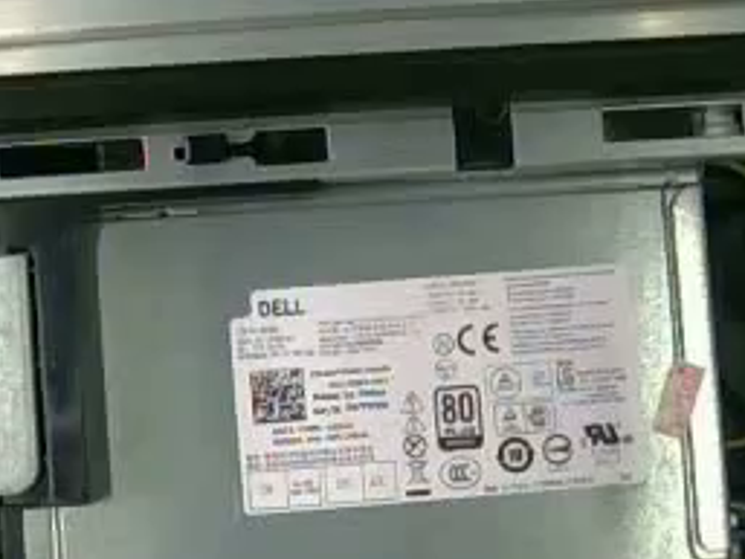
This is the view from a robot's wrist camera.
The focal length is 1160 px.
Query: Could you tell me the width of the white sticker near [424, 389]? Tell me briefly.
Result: The white sticker near [424, 389] measures 0.042 meters across.
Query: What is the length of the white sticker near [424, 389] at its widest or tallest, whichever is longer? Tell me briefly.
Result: Judging from the image, the white sticker near [424, 389] is about 0.078 meters long.
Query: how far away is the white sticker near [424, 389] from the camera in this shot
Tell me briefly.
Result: In this image, the depth of the white sticker near [424, 389] is roughly 0.220 meters.
